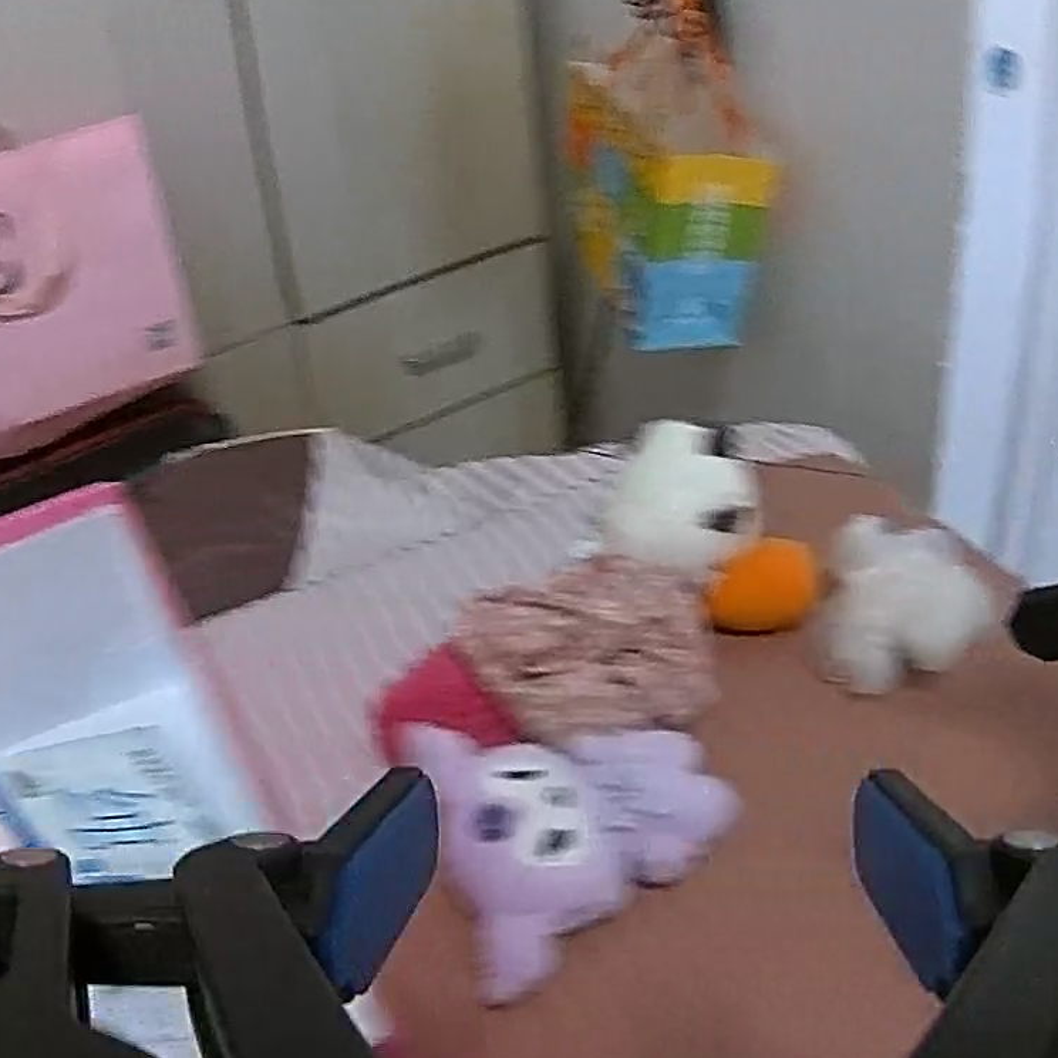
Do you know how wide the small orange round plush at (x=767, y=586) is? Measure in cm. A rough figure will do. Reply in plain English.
Just about 5 cm.
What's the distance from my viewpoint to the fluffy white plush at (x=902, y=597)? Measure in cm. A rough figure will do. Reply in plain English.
The depth is 43 cm.
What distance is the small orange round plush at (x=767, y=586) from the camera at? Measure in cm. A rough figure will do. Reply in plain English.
Somewhere near 46 cm.
